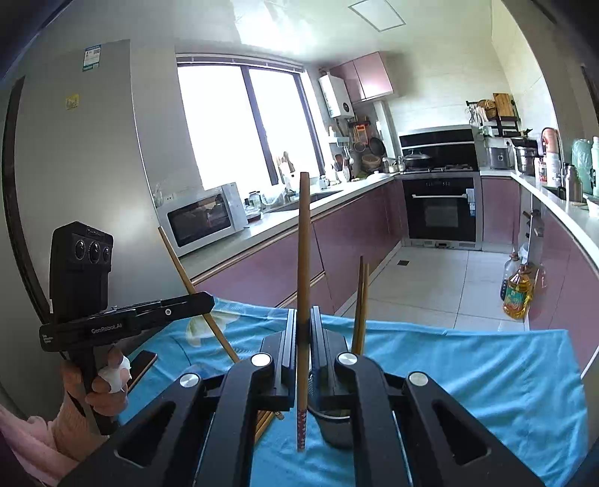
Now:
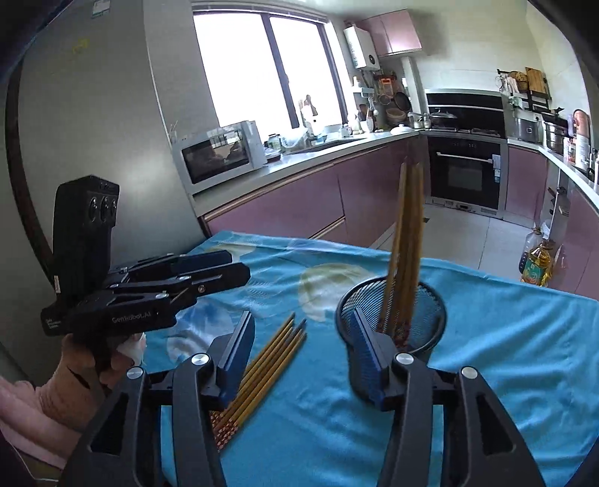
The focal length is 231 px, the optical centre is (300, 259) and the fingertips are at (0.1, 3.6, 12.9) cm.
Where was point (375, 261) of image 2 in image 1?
[343, 328]
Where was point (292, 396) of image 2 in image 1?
[275, 445]
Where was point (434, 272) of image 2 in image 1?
[397, 335]
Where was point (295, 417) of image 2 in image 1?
[279, 461]
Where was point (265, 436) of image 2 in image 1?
[256, 476]
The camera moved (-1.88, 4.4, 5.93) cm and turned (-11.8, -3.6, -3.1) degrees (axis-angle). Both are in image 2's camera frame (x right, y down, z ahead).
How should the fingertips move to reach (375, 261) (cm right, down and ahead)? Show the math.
In image 1: (343, 328)
Lens distortion: too large to triangulate
Depth by eye ≈ 36.6 cm
Right of the camera ≈ 12.4 cm
Down from the camera ≈ 0.3 cm
From the fingertips = (right, down, depth) − fingertips = (12.4, 0.3, 36.6) − (0.1, 3.6, 12.9) = (12.3, -3.3, 23.7) cm
Between the fingers? no
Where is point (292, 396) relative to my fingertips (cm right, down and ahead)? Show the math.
In image 1: (275, 445)
Lens distortion: too large to triangulate
Depth by eye ≈ 21.6 cm
Right of the camera ≈ -0.9 cm
Down from the camera ≈ 14.7 cm
From the fingertips = (right, down, depth) − fingertips = (-0.9, 14.7, 21.6) − (0.1, 3.6, 12.9) = (-1.0, 11.1, 8.7) cm
Between the fingers? no
